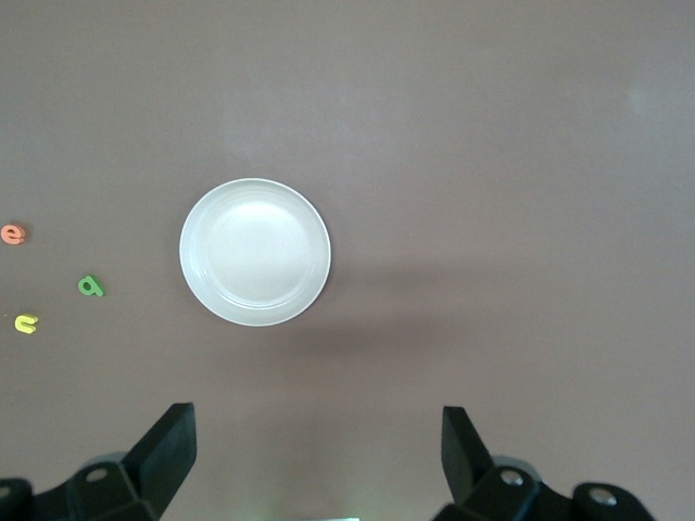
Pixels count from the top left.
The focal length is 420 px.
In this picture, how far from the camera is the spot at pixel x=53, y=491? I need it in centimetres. 11 centimetres
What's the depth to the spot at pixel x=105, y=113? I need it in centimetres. 54 centimetres
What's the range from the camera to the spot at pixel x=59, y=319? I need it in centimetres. 59 centimetres
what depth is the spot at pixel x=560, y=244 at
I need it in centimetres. 59 centimetres
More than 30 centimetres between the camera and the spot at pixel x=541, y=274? yep
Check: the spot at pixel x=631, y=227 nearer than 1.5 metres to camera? yep
